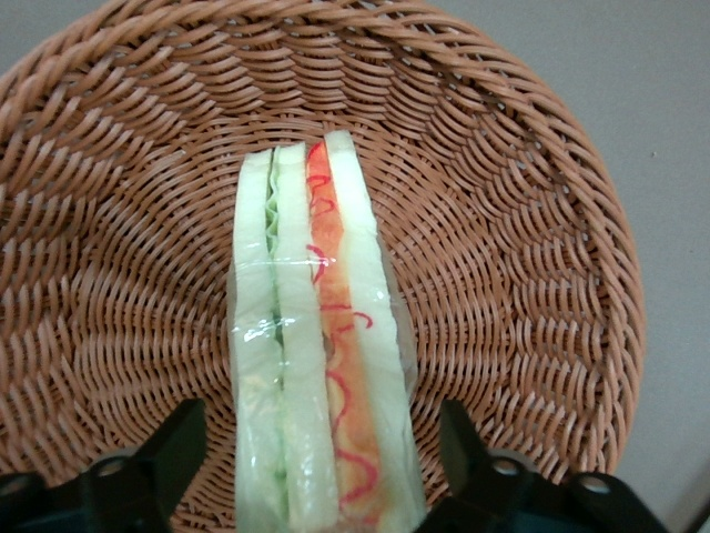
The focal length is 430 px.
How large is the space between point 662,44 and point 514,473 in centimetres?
22.9

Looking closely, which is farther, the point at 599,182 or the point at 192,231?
the point at 192,231

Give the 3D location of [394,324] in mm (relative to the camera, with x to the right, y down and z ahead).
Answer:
(11, 15, 127)

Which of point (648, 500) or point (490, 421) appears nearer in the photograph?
point (490, 421)

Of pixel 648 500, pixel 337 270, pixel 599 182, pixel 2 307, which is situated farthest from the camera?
pixel 648 500

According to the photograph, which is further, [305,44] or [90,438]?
[90,438]

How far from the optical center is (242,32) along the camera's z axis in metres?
0.159

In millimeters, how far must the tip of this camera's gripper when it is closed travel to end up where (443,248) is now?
98

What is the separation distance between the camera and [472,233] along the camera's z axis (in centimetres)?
21.2

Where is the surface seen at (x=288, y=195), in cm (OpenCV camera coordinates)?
(-2.5, -2.7, 15.3)

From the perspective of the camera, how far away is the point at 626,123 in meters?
0.220

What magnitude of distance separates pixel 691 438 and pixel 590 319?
13.9cm

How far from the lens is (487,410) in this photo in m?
0.224

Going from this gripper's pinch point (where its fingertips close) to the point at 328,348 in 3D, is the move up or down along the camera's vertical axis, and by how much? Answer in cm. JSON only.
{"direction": "up", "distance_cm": 3.1}

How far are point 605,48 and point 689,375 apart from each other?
0.185 m

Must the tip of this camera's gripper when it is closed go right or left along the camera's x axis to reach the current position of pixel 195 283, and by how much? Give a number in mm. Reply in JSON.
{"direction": "left", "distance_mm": 67}

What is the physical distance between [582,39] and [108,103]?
221 millimetres

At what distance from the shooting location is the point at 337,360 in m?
0.120

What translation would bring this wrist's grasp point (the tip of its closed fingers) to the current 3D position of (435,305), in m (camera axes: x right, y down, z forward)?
(0.051, -0.036, 0.052)

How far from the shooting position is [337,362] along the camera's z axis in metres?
0.120

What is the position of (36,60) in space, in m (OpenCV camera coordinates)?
(-0.112, -0.074, 0.150)

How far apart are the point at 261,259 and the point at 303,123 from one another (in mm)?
90

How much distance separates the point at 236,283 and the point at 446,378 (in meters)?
0.128

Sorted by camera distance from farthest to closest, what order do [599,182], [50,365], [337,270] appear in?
[50,365]
[599,182]
[337,270]

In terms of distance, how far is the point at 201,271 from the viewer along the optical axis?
0.210m

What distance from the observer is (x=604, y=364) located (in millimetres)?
179

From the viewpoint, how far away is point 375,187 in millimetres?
206
